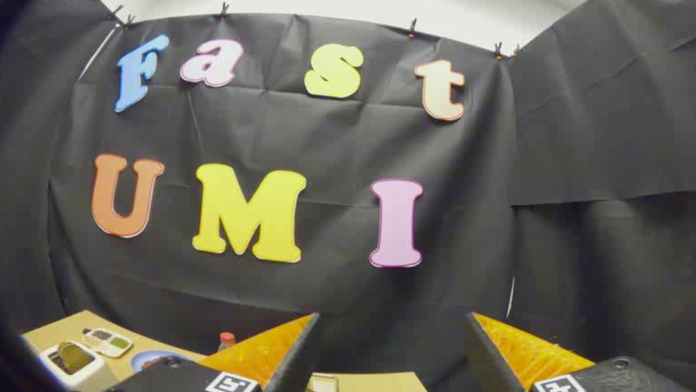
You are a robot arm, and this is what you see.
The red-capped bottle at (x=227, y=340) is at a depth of 51.7 cm.
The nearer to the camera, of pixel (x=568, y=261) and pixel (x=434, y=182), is pixel (x=568, y=261).
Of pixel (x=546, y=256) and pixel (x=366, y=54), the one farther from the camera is pixel (x=366, y=54).
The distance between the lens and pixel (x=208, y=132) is 87.0 cm.
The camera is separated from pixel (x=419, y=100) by 94.1 cm.
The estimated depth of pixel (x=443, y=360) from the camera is 83.5 cm.
